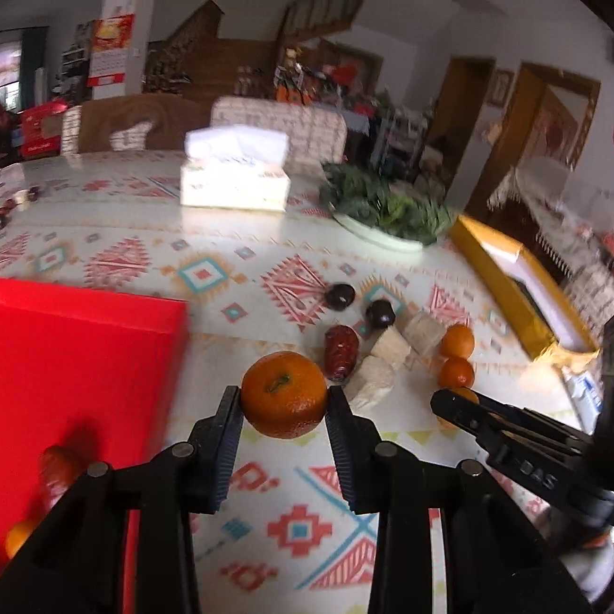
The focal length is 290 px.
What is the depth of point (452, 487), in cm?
6.2
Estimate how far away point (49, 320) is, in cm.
18.7
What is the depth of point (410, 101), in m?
3.205
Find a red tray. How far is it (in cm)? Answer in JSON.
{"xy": [50, 350], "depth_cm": 17.1}
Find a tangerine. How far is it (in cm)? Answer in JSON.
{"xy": [284, 395], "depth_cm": 10.3}
